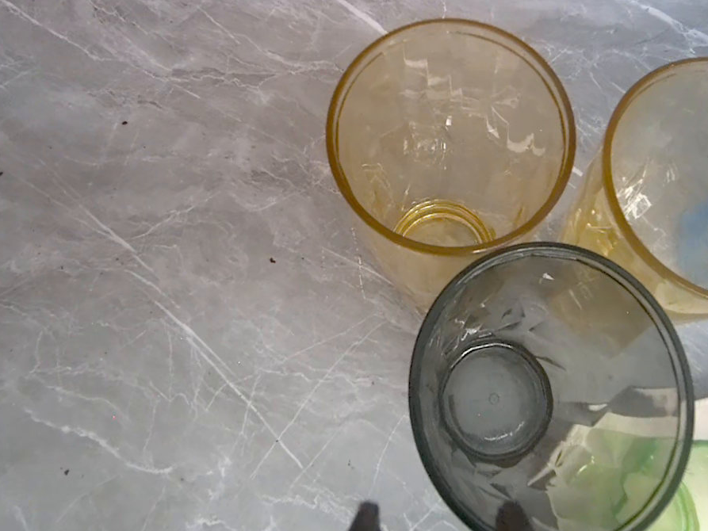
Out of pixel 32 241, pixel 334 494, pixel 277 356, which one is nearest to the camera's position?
pixel 334 494

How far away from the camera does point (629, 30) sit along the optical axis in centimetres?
32.5

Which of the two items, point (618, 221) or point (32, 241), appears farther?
point (32, 241)

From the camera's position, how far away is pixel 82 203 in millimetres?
343

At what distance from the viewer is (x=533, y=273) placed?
0.176 metres

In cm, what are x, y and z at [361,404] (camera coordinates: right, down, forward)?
(0.6, 6.9, 29.3)

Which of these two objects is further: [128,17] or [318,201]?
[128,17]

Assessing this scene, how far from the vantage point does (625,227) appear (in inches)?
6.13

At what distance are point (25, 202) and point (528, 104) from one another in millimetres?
300

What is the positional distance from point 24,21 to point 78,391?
0.232 meters

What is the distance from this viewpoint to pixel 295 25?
0.356 meters

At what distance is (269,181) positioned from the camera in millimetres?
331

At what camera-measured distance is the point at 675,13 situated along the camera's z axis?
324mm

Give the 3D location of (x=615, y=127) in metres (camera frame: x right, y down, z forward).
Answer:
(0.088, -0.043, 0.165)

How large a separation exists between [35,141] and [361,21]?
211 mm

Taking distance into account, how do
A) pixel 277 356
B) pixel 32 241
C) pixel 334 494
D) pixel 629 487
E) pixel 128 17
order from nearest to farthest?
1. pixel 629 487
2. pixel 334 494
3. pixel 277 356
4. pixel 32 241
5. pixel 128 17

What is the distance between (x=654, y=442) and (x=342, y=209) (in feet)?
0.689

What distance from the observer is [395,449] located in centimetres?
28.5

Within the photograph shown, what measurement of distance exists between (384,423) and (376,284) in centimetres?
7.0

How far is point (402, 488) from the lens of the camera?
0.920 ft

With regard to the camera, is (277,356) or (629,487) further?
(277,356)

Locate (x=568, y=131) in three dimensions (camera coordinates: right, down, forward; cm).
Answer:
(7.1, -4.1, 16.6)

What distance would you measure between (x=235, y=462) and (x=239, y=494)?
0.014 meters
